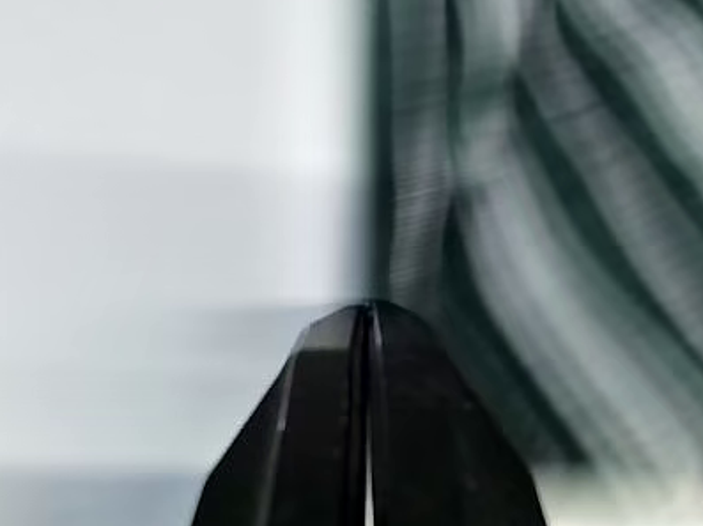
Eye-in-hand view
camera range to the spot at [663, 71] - 4.4 inches.
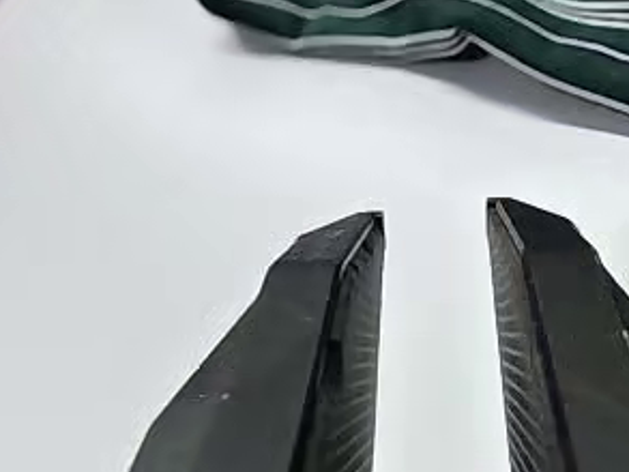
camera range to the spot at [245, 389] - 2.5 inches.
